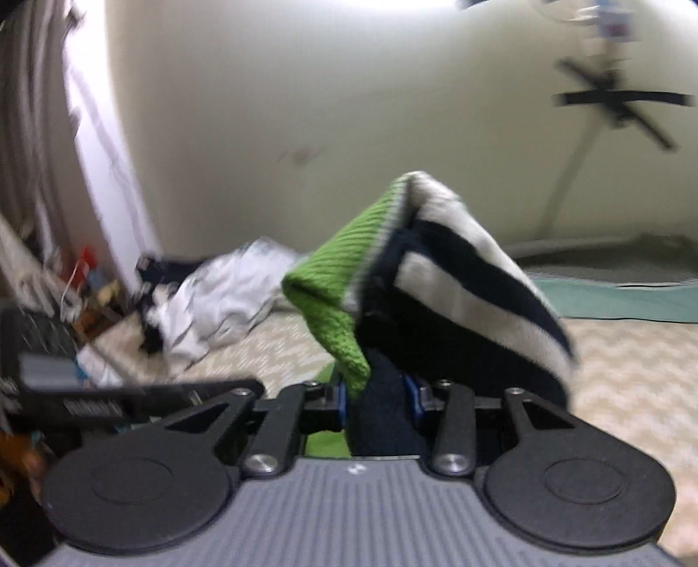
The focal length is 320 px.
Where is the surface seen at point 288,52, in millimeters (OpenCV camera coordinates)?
(-120, -396, 418)

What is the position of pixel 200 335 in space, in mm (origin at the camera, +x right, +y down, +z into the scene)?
(-214, 56, 391)

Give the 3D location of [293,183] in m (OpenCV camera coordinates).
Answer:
(-0.120, -0.195, 0.546)

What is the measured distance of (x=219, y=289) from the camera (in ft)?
1.34

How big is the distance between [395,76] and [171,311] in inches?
17.85

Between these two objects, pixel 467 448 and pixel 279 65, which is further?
pixel 279 65

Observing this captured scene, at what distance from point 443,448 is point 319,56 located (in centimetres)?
53.6

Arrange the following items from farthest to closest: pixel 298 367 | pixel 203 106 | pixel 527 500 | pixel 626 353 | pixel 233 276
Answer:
pixel 203 106, pixel 233 276, pixel 298 367, pixel 626 353, pixel 527 500

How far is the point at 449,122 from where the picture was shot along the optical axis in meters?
0.39

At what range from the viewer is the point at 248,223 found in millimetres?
639

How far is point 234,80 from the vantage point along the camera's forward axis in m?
0.48

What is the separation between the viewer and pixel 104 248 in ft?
2.40

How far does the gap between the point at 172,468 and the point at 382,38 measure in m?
0.51

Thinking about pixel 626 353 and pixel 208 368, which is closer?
pixel 626 353

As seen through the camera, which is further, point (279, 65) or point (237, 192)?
point (237, 192)

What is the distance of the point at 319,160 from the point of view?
0.50 metres

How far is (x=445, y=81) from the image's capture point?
1.186 ft

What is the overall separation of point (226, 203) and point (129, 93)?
1.633ft

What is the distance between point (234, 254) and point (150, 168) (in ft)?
1.67

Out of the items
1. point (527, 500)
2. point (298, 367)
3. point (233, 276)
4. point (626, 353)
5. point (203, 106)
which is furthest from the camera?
point (203, 106)

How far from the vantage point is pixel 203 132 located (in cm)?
56.7

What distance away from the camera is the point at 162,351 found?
17.94 inches

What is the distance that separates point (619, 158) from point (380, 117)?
1.153ft
